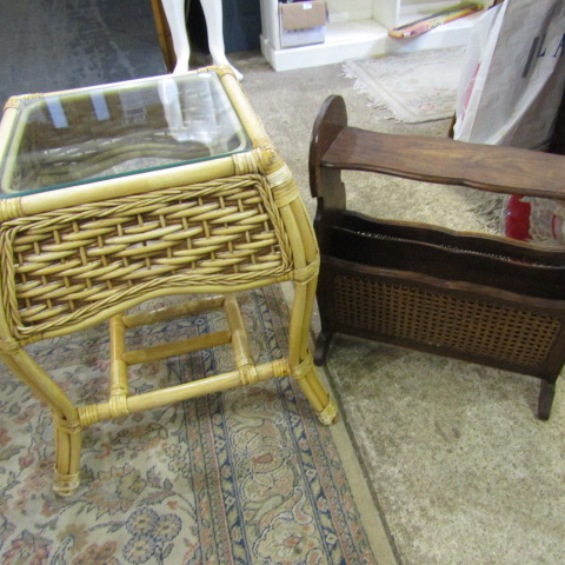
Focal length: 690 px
Question: Say how far the glass table top at (119,132) is from the dark wooden furniture at (465,266). [millimetres] Just the number.
Answer: 627

Question: Length of the woven wicker panel at (140,250) (longest side)? [millimetres] Just the number.
Answer: 372

Question: Is it the woven wicker panel at (140,250) or the dark wooden furniture that's farther from the camera?
Answer: dark wooden furniture

Question: For this image, determine the depth of the glass table top. [millimetres] Just the number.
Answer: 1090

